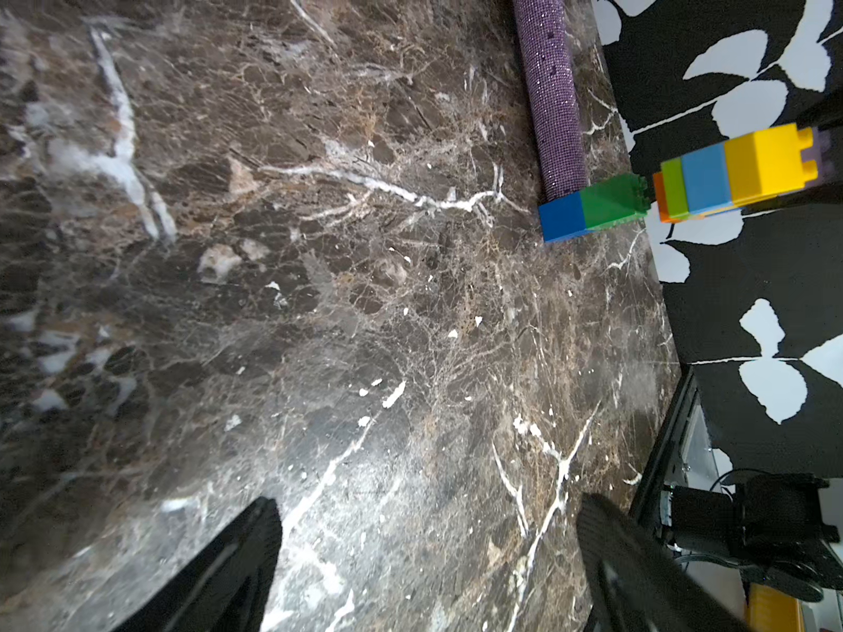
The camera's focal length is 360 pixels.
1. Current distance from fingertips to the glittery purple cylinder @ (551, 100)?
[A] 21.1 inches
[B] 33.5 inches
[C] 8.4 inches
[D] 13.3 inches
D
